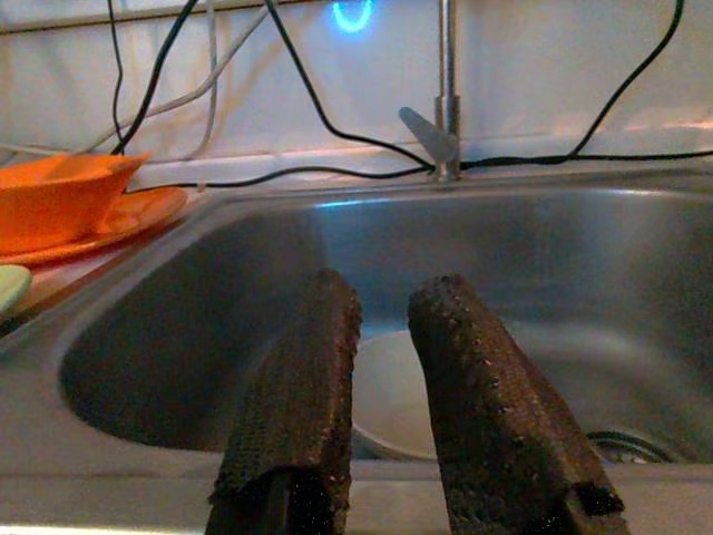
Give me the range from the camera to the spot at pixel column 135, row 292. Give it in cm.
The estimated depth of the spot at pixel column 135, row 292 from the camera is 30.0 centimetres.
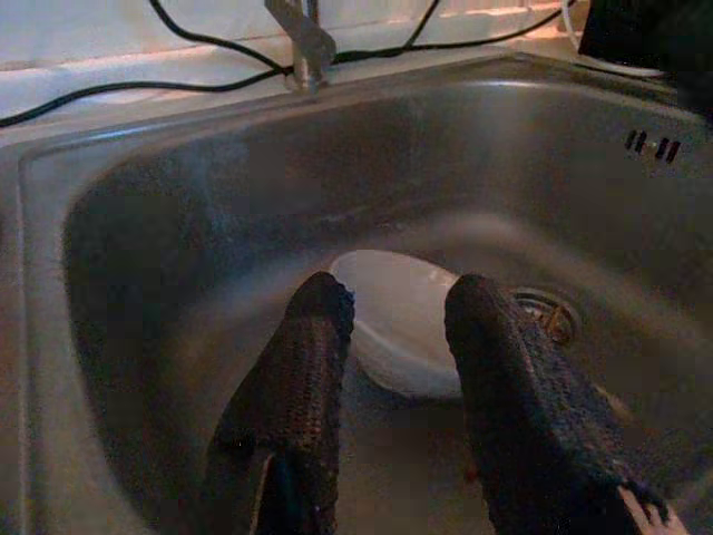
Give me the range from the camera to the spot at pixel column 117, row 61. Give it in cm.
The estimated depth of the spot at pixel column 117, row 61 from the camera is 37.5 centimetres.
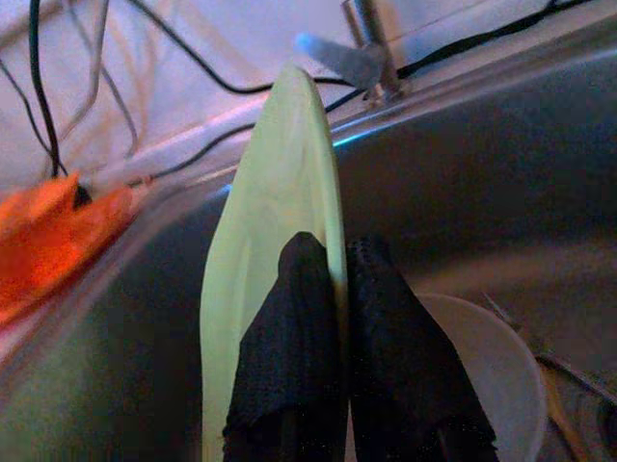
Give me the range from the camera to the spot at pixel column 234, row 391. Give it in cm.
The estimated depth of the spot at pixel column 234, row 391 from the camera is 6.2 centimetres.
